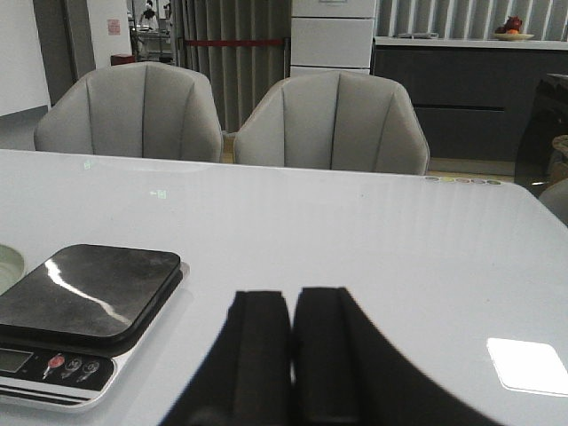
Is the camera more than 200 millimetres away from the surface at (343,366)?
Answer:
nope
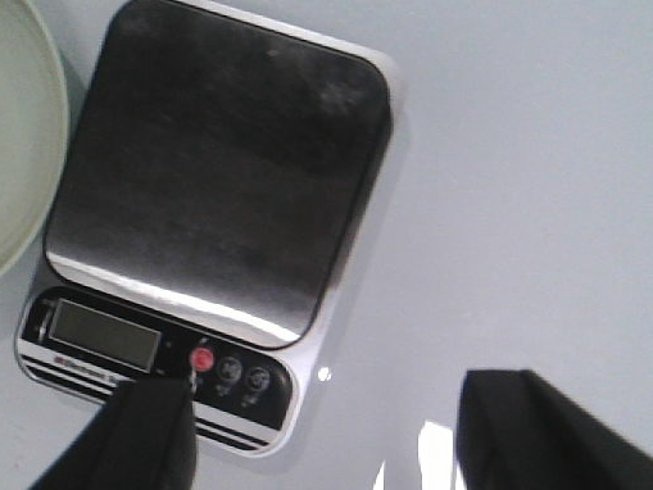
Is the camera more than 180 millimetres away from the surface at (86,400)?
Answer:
yep
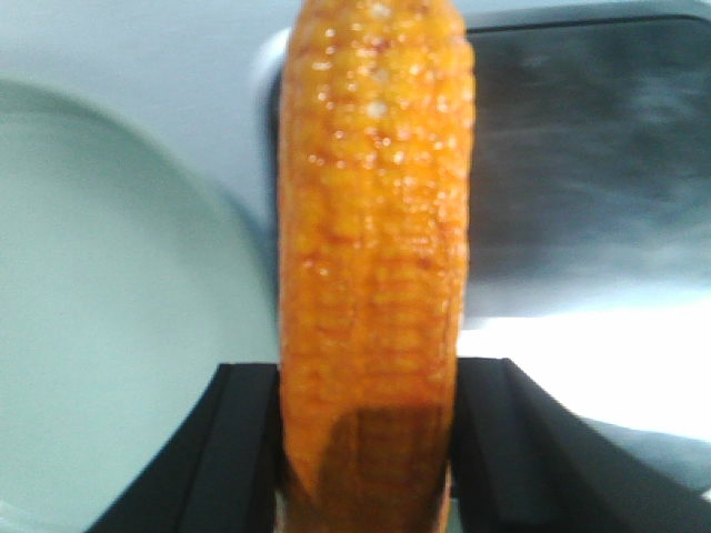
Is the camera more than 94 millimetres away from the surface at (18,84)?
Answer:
yep
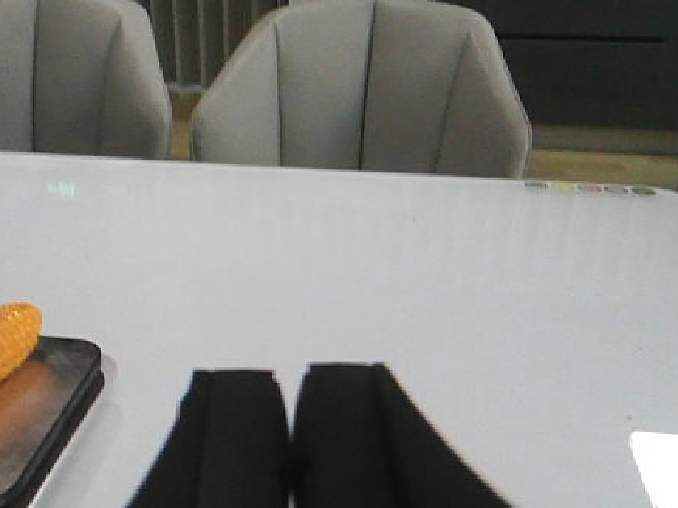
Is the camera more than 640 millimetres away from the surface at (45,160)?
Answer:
yep
